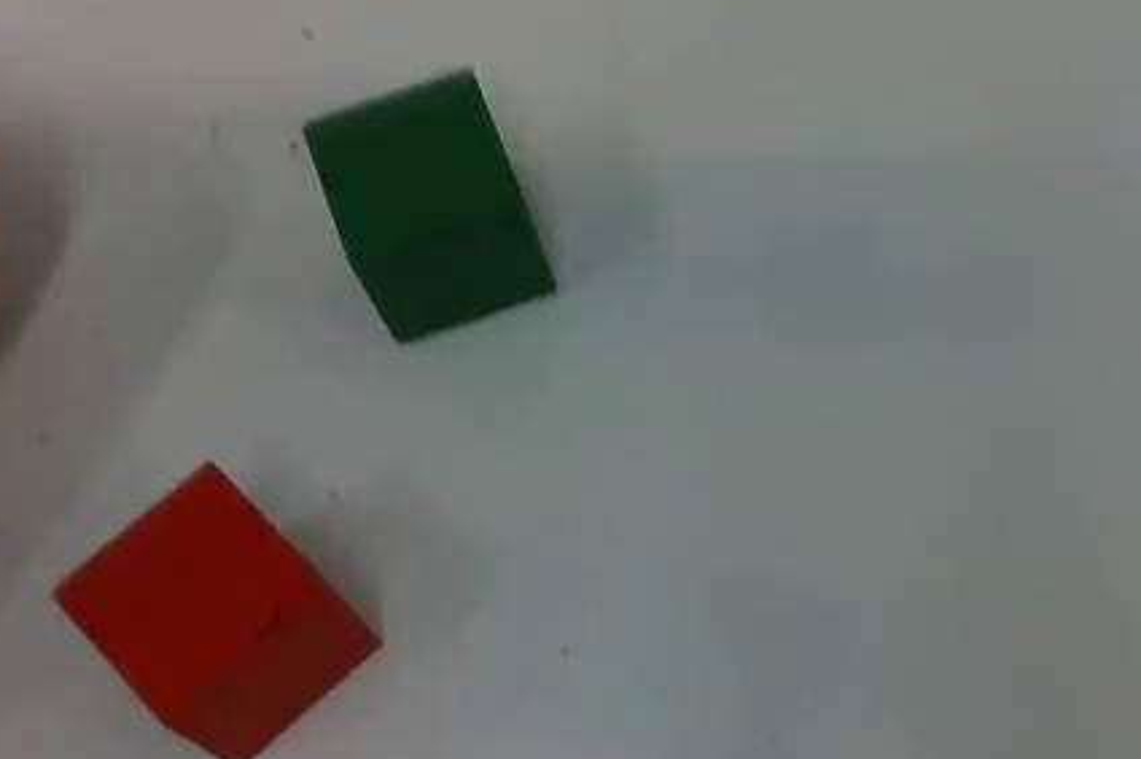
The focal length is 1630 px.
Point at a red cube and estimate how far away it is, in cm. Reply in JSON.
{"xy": [211, 609], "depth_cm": 39.8}
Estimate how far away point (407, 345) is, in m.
0.482
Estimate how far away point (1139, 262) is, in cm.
48.1
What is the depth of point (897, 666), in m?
0.436
